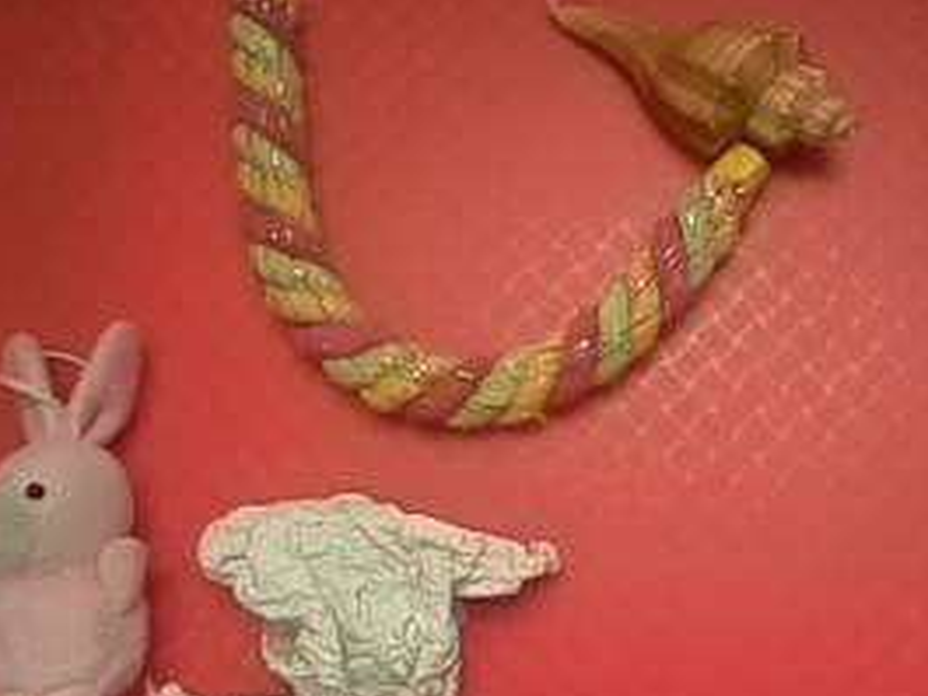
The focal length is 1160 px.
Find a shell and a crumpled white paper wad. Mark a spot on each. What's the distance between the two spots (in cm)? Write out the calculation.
Shell: at (712, 75), depth ~ 27.4 cm
Crumpled white paper wad: at (348, 627), depth ~ 25.8 cm
Offset across the image ~ 15.4 cm
Depth offset = 27.4 - 25.8 = 1.6 cm
Straight-line distance = sqrt(offset across the image**2 + depth offset**2) = sqrt(15.4**2 + 1.6**2) = 15.5 cm
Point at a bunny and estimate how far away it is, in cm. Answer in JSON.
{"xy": [50, 561], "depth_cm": 26.2}
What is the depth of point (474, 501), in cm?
29.1
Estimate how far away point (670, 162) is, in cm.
29.9
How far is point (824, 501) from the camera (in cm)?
28.9
